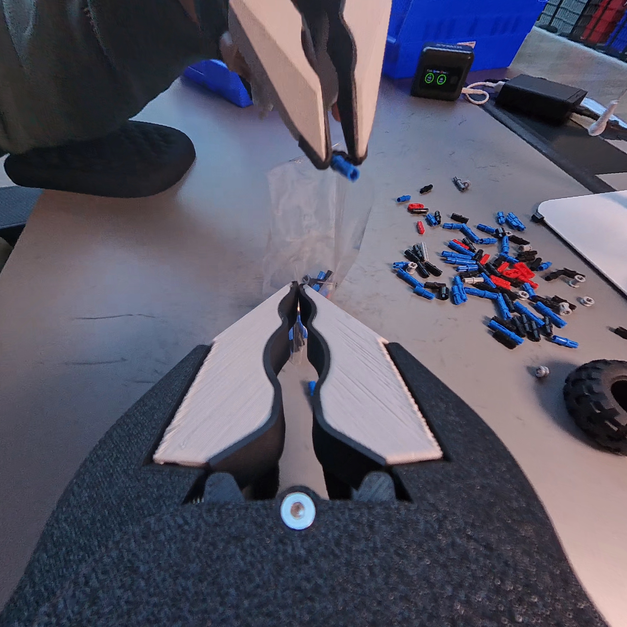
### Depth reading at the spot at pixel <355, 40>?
4.7 in

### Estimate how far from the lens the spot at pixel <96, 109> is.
10.2 in

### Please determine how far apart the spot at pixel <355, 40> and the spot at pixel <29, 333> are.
10.0 in

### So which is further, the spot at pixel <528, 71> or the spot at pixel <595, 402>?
The spot at pixel <528, 71>

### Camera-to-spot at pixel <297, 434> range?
6.8 in

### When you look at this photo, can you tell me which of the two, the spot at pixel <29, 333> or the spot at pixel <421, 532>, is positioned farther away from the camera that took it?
The spot at pixel <29, 333>

